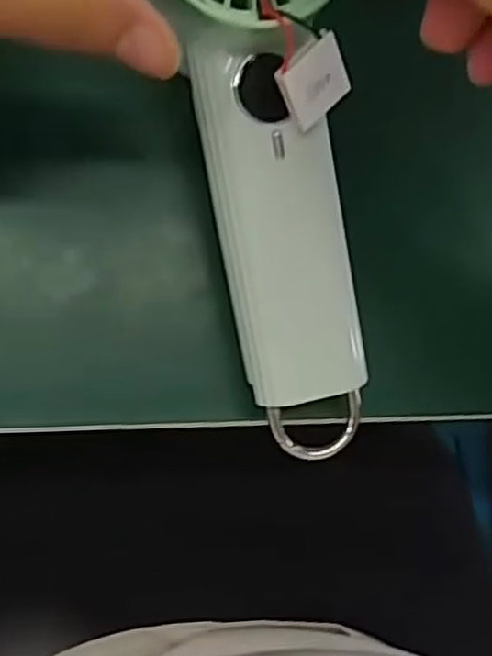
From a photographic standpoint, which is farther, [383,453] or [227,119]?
[383,453]

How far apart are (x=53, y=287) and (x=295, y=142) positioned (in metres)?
0.10

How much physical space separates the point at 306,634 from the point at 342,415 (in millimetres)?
174

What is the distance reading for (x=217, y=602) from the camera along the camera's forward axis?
1.858 feet

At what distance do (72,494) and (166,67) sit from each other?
0.42 metres

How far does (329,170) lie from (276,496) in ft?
1.30

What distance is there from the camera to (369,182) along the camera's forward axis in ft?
1.13

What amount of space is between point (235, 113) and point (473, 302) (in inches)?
6.80

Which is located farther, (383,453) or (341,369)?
(383,453)

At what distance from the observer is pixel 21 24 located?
0.560 feet

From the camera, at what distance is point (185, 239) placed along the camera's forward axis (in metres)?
0.26

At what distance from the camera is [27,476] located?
52.8 cm

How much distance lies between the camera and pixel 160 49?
0.629 feet

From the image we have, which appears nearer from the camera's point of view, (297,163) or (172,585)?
(297,163)

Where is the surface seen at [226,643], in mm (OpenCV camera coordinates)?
(-10, 163, 353)

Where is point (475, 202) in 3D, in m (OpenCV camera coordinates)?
(0.101, -0.055, 0.326)

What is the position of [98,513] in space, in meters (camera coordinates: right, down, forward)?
(-0.118, 0.149, 0.550)

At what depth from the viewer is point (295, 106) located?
216 mm

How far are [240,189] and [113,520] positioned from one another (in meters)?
0.40

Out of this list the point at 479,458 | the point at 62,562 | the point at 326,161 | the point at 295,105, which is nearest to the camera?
the point at 295,105

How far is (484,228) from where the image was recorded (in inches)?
12.96

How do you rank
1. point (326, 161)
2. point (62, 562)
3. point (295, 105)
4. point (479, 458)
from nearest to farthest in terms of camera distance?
point (295, 105), point (326, 161), point (62, 562), point (479, 458)

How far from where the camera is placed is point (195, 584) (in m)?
0.57
